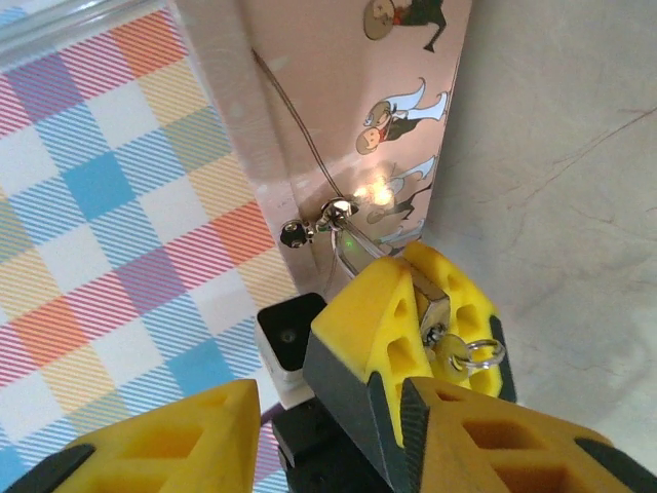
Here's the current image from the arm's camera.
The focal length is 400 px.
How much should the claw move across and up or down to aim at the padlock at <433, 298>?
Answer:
3.3 centimetres right; 0.1 centimetres up
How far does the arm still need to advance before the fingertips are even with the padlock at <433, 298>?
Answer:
Approximately 4.1 centimetres
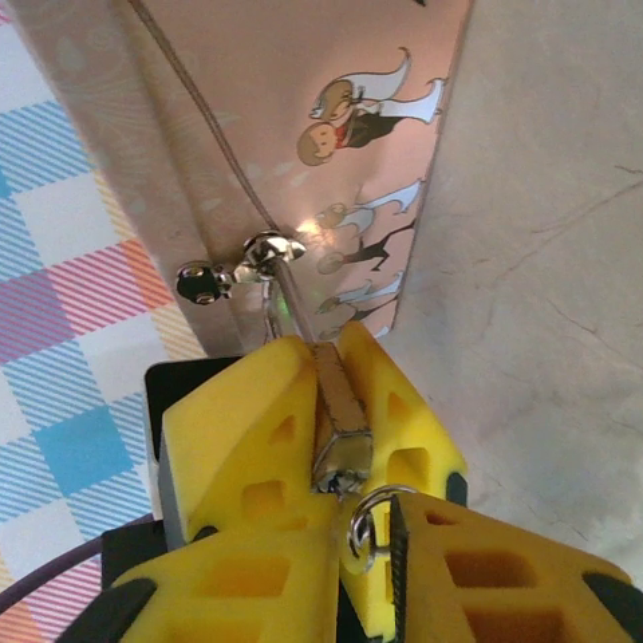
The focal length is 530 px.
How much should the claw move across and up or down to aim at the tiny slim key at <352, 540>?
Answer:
0.2 centimetres left; 1.1 centimetres down
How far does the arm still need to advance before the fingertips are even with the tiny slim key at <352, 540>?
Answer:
Approximately 0.5 centimetres
